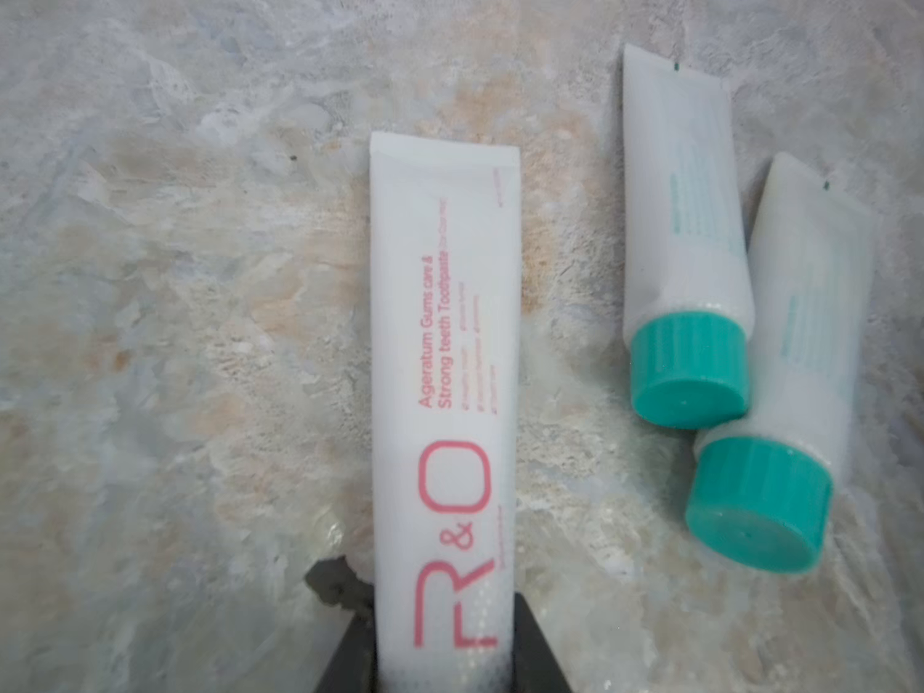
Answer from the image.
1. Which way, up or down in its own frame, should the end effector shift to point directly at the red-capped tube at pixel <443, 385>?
up
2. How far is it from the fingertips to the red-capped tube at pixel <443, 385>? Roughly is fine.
2 in
